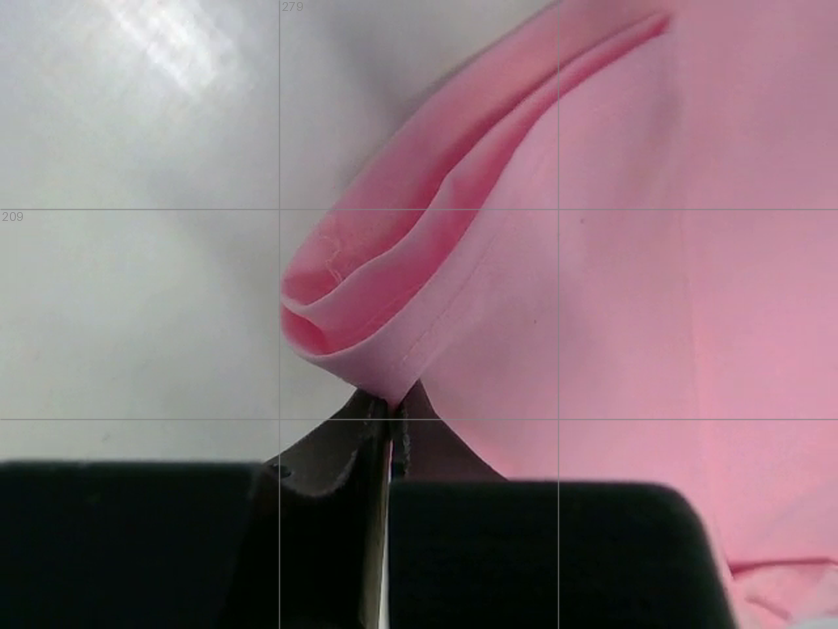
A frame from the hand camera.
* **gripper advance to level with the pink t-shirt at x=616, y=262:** 2.1 inches
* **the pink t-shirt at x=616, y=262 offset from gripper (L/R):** 3.1 inches right
